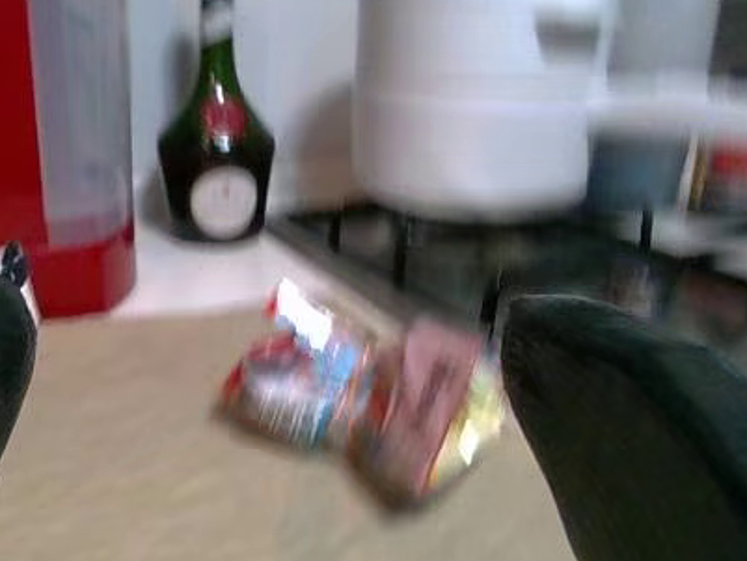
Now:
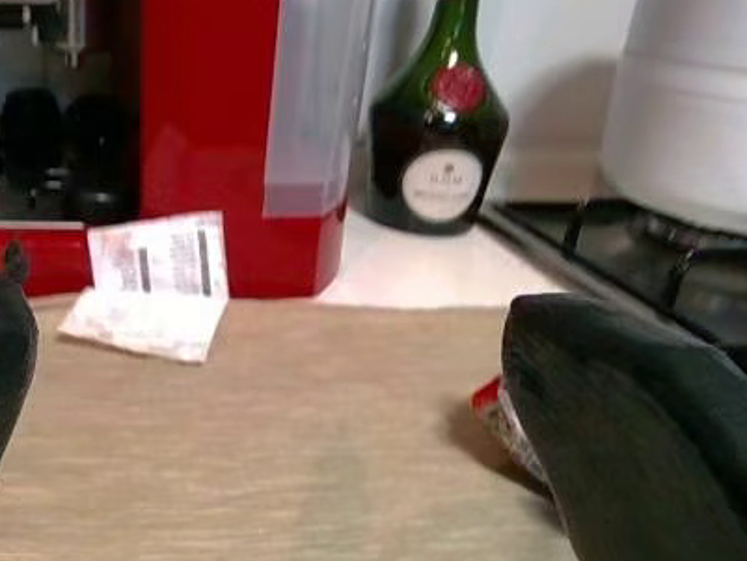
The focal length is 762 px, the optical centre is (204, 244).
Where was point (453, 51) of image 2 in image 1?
[218, 87]
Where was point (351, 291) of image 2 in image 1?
[144, 303]
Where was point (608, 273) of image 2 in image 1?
[367, 259]
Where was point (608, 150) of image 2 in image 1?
[354, 158]
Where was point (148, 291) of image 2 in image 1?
out of view
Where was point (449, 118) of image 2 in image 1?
[222, 145]
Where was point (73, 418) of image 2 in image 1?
out of view
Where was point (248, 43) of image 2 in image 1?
[12, 103]
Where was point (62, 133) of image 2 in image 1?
out of view
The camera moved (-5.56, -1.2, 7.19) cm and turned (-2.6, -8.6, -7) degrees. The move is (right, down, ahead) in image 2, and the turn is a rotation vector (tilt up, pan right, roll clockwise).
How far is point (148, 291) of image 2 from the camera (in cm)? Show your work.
In image 1: out of view, so can't triangulate
Depth ≈ 40.9 cm
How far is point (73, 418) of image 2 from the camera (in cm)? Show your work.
In image 1: out of view, so can't triangulate
Depth ≈ 31.1 cm
